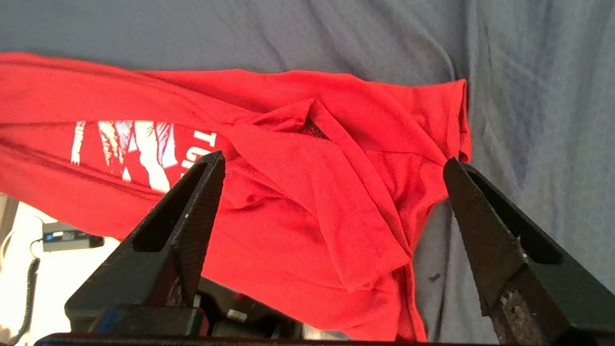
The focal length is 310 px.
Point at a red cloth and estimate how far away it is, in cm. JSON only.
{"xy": [338, 142], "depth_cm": 23.3}
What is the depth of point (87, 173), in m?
0.335
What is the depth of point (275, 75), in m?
0.269
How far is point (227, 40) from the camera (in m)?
0.288
